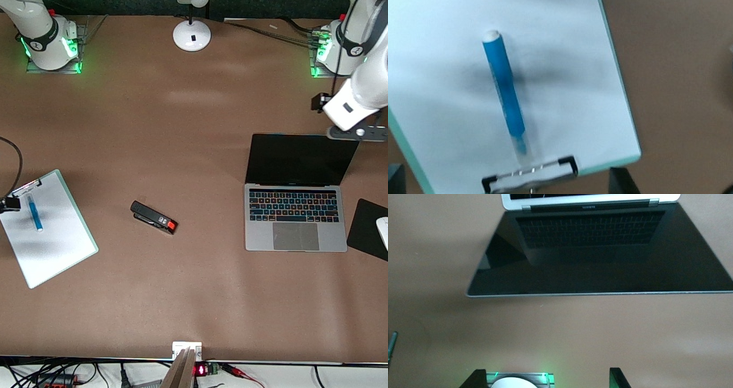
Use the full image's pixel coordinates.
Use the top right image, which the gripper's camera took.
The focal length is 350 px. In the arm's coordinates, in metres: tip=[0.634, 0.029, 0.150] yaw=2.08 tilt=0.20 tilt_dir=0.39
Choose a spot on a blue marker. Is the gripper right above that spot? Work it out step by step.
Blue marker: at (503, 95)
Where the gripper would land: (522, 65)
Offset right in the picture ≈ -0.017 m
Offset up in the picture ≈ -0.022 m
Picture right, in the arm's axes = (cos(yaw), sin(yaw)) = (cos(2.08), sin(2.08)) = (-0.487, 0.873)
Picture up, in the arm's axes = (-sin(yaw), cos(yaw)) = (-0.873, -0.487)
Move = offset right * picture right + offset up * picture up = -0.017 * (-0.487, 0.873) + (-0.022) * (-0.873, -0.487) = (0.027, -0.004) m
Goal = tip + move = (0.634, 0.029) + (0.027, -0.004) = (0.661, 0.025) m
Length of the move = sqrt(0.027^2 + (-0.004)^2) = 0.027 m
Lined up (within 0.02 m)? 0.027 >= 0.02, so no
